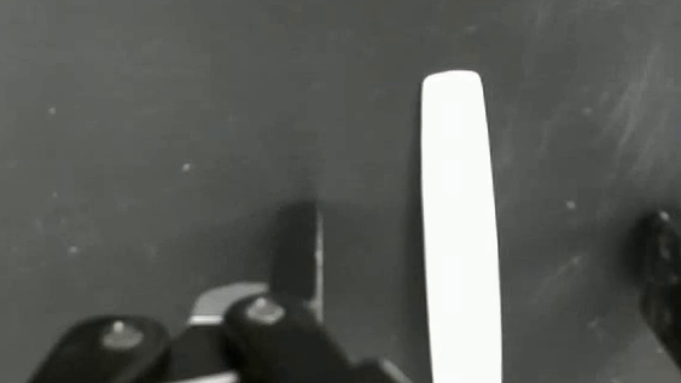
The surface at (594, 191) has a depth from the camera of 16.5 cm.
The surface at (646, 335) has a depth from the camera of 17.9 cm.
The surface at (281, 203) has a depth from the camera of 16.4 cm.
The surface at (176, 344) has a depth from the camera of 12.3 cm.
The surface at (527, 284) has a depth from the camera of 17.3 cm.
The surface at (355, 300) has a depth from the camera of 17.3 cm.
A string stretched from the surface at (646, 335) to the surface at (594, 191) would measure 3.5 cm.
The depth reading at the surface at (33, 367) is 17.8 cm.
